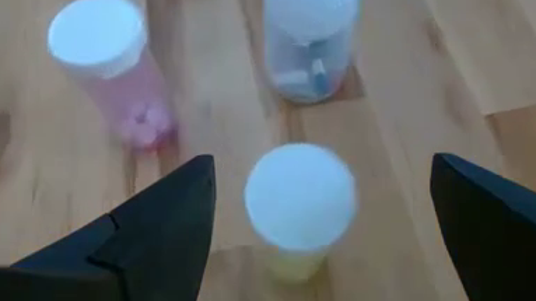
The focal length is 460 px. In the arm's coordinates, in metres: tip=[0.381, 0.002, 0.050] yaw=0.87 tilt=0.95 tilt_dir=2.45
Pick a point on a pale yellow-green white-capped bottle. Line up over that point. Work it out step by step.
Pale yellow-green white-capped bottle: pixel (298, 209)
Spot straight below the gripper: (325, 212)
Gap right in the picture ≈ -0.008 m
Gap up in the picture ≈ 0.001 m
Picture right, in the arm's axes = (cos(yaw), sin(yaw)) = (cos(0.87), sin(0.87)) = (0.645, 0.764)
Picture up, in the arm's axes = (-sin(yaw), cos(yaw)) = (-0.764, 0.645)
Move = gap right × picture right + gap up × picture up = -0.008 × (0.645, 0.764) + 0.001 × (-0.764, 0.645) = (-0.006, -0.005) m
Target = tip + move = (0.381, 0.002) + (-0.006, -0.005) = (0.375, -0.003) m
Length of the move = √((-0.006)² + (-0.005)²) = 0.008 m
Lined up before moving (within 0.02 m)? 0.008 < 0.02, so yes
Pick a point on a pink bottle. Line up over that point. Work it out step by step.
Pink bottle: pixel (109, 65)
Spot straight below the gripper: (325, 212)
Gap right in the picture ≈ -0.060 m
Gap up in the picture ≈ 0.031 m
Picture right, in the arm's axes = (cos(yaw), sin(yaw)) = (cos(0.87), sin(0.87)) = (0.645, 0.764)
Picture up, in the arm's axes = (-sin(yaw), cos(yaw)) = (-0.764, 0.645)
Move = gap right × picture right + gap up × picture up = -0.060 × (0.645, 0.764) + 0.031 × (-0.764, 0.645) = (-0.062, -0.026) m
Target = tip + move = (0.381, 0.002) + (-0.062, -0.026) = (0.319, -0.024) m
Length of the move = √((-0.062)² + (-0.026)²) = 0.067 m
Lined up before moving (within 0.02 m)? 0.067 ≥ 0.02, so no
